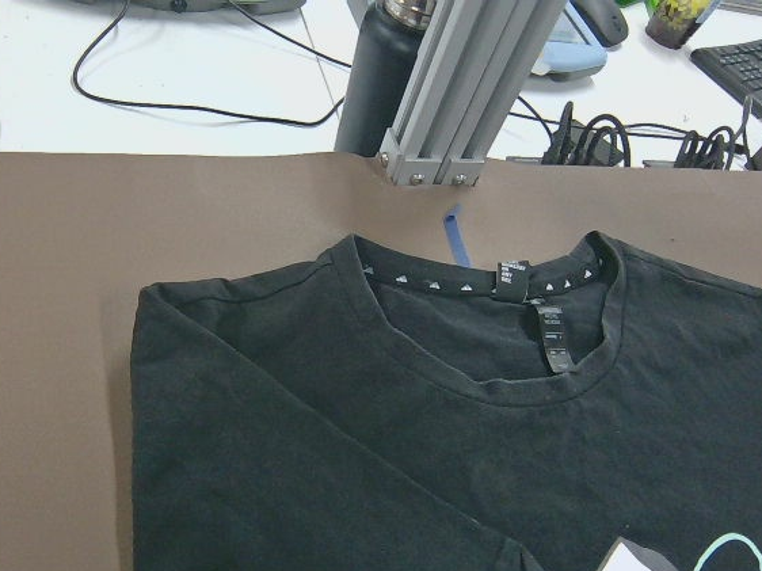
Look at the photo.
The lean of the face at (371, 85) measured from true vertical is 3°.
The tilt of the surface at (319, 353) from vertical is 85°.
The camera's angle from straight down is 42°.
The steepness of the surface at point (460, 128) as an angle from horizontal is 90°.
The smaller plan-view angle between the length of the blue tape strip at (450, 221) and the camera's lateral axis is 83°.
